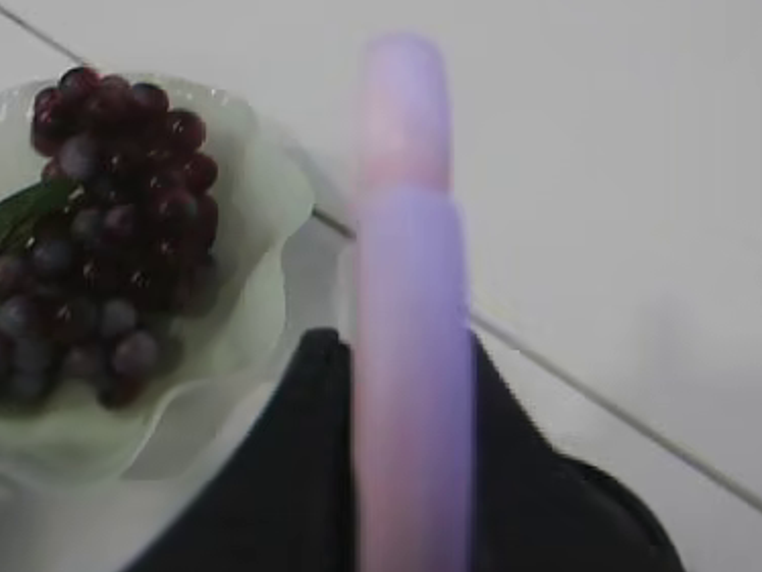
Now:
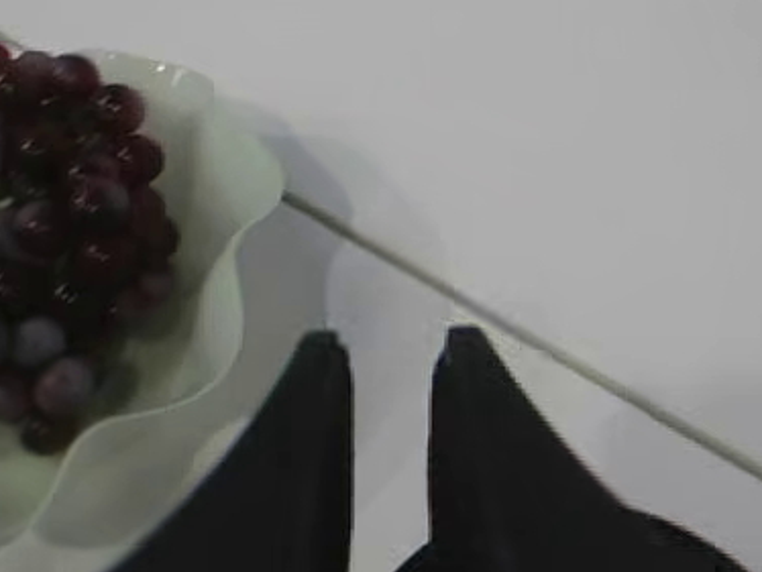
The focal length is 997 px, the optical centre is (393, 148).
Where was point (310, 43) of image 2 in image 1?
[325, 70]
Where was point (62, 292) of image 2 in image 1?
[137, 279]
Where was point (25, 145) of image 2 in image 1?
[114, 159]
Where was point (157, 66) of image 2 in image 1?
[210, 91]
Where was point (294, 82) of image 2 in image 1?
[311, 104]
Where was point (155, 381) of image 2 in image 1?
[202, 353]
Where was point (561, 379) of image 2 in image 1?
[529, 369]
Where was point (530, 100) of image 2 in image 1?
[511, 136]
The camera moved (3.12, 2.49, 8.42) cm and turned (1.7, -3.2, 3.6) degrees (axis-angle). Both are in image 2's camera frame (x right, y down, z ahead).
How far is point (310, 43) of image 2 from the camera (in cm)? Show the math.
Match in image 1: (325, 70)
Lens distortion: small
With the camera's turn undone = (325, 70) rotated by (-1.7, 3.2, -3.6) degrees = (377, 102)
Disparity in x = 377 - 310 = 67 px
Pixels from centre = 377 - 393 = -16 px
Depth = (focal length * move right - pixels from centre * move ahead) / disparity = (997 * 3.12 - (-16) * 8.42) / 67 = (3110.64 - (-134.72)) / 67 = 3245.36 / 67 = 48.4 cm
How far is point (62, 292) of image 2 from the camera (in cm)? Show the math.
Match in image 1: (137, 279)
Lens distortion: small
With the camera's turn undone = (137, 279) rotated by (-1.7, 3.2, -3.6) degrees = (204, 321)
Disparity in x = 204 - 62 = 142 px
Pixels from centre = 204 - 393 = -189 px
Depth = (focal length * move right - pixels from centre * move ahead) / disparity = (997 * 3.12 - (-189) * 8.42) / 142 = (3110.64 - (-1591.38)) / 142 = 4702.02 / 142 = 33.1 cm
